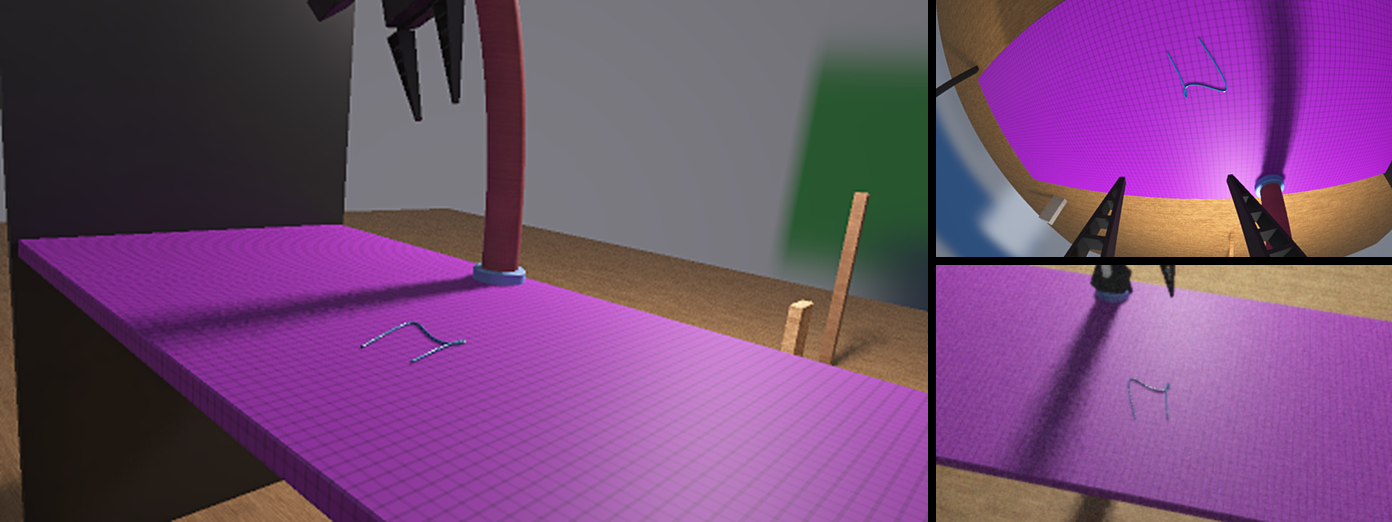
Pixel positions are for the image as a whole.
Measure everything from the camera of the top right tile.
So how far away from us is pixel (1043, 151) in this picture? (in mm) approx. 638 mm
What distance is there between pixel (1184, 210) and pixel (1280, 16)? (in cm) approx. 176.6 cm
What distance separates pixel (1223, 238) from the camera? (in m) approx. 1.906 m
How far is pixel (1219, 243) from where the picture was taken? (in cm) approx. 200.8 cm
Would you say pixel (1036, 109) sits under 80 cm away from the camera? yes
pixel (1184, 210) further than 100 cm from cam yes
